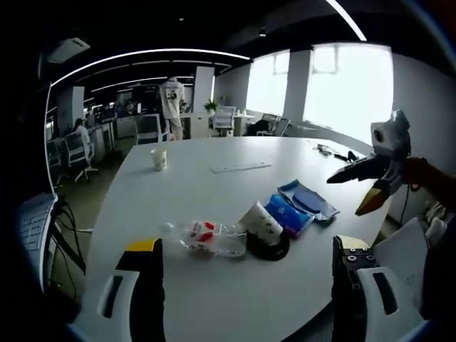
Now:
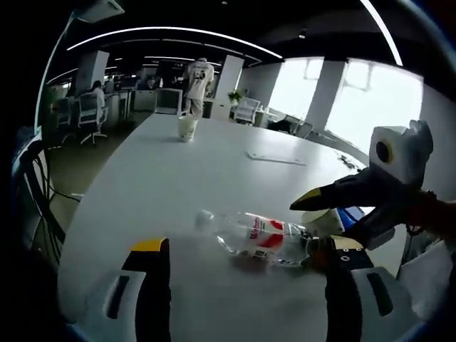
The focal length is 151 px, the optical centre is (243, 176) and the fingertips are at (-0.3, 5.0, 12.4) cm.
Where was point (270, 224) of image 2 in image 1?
[204, 226]
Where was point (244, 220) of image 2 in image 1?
[189, 226]
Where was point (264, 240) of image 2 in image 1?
[201, 237]
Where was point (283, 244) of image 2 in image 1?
[217, 240]
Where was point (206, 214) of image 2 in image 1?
[168, 225]
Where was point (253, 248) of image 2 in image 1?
[196, 242]
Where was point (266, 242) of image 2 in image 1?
[202, 238]
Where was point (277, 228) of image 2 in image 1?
[209, 228]
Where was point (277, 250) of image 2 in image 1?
[212, 244]
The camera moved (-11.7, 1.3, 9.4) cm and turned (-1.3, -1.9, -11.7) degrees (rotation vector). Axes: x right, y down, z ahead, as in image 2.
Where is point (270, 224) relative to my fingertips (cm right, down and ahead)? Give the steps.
In image 1: (204, 226)
Lens distortion: too large to triangulate
Estimated depth ≈ 18.6 cm
Right of the camera ≈ 3.5 cm
Down from the camera ≈ 6.3 cm
From the fingertips = (right, down, depth) − fingertips = (3.5, 6.3, 18.6) − (-0.3, 5.0, 12.4) = (3.8, 1.3, 6.2) cm
Is that point where the fingertips would close? no
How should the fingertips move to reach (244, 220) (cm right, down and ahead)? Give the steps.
In image 1: (189, 226)
Lens distortion: too large to triangulate
Estimated depth ≈ 18.5 cm
Right of the camera ≈ 0.1 cm
Down from the camera ≈ 5.6 cm
From the fingertips = (right, down, depth) − fingertips = (0.1, 5.6, 18.5) − (-0.3, 5.0, 12.4) = (0.4, 0.6, 6.1) cm
Is that point where the fingertips would close? no
